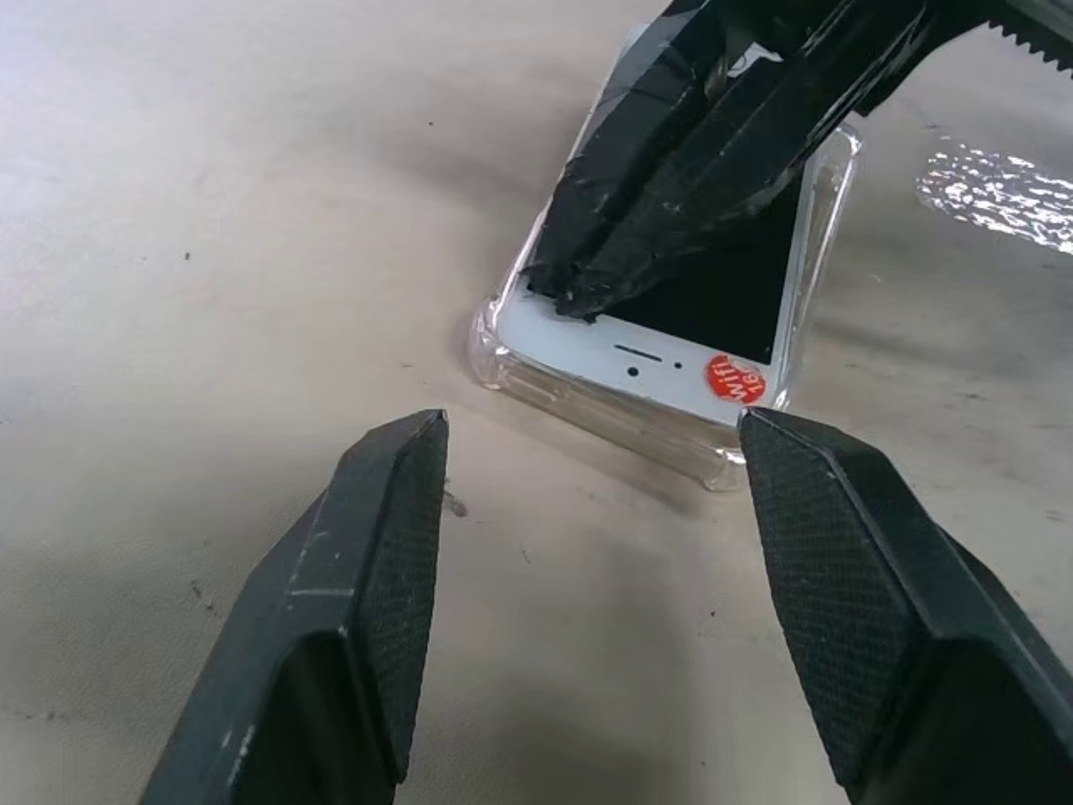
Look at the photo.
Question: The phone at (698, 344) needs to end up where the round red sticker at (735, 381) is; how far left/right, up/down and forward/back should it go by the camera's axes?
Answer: 0.2 inches right, 0.3 inches down and 0.2 inches back

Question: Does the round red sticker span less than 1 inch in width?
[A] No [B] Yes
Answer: B

